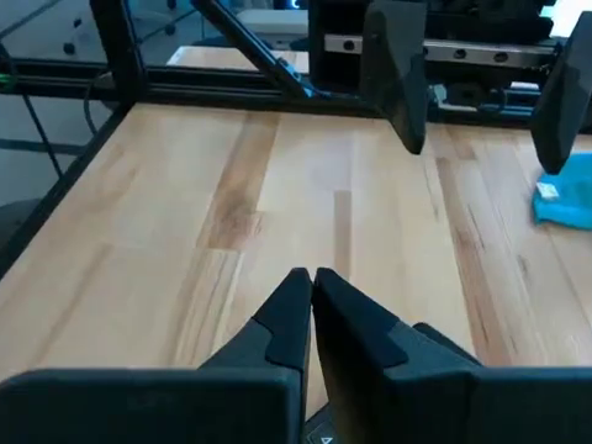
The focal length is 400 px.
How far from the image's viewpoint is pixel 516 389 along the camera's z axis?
3.5cm

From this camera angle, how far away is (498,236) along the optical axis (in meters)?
0.376

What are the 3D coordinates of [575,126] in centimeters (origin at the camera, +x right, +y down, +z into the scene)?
(11.0, -3.8, 16.0)

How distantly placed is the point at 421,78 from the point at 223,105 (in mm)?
380

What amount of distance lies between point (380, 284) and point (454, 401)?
30.4 cm

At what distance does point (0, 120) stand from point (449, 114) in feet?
6.893

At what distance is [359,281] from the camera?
1.104 feet

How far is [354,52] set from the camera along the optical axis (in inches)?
9.09

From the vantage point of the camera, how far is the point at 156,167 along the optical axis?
0.434m

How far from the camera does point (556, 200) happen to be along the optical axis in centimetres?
39.5

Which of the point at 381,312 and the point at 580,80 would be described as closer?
the point at 381,312

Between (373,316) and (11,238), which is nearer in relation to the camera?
(373,316)

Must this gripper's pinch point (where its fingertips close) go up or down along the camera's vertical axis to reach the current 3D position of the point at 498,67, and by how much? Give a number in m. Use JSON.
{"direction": "up", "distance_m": 0.102}

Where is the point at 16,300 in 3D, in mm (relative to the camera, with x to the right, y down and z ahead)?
(-226, 63, 314)

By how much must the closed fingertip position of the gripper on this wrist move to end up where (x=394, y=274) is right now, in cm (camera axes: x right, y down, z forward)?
(7.6, 2.6, 23.3)

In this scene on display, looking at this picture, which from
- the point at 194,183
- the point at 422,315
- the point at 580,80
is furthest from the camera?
the point at 194,183

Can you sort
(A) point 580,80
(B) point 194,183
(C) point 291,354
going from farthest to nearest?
(B) point 194,183 > (A) point 580,80 > (C) point 291,354

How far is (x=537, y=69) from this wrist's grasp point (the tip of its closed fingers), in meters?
0.184

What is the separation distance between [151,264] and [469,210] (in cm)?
30.5

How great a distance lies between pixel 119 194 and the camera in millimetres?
403

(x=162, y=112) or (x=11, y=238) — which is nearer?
(x=11, y=238)

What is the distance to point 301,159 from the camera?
450 millimetres

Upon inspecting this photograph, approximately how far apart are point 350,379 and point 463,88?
0.211m

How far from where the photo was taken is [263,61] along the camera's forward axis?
470 millimetres

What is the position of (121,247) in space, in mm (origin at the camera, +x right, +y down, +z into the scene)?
(-157, 23, 355)

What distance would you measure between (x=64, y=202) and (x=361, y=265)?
0.298 metres

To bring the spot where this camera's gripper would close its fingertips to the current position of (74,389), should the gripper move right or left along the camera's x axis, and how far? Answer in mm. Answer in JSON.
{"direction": "left", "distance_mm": 26}
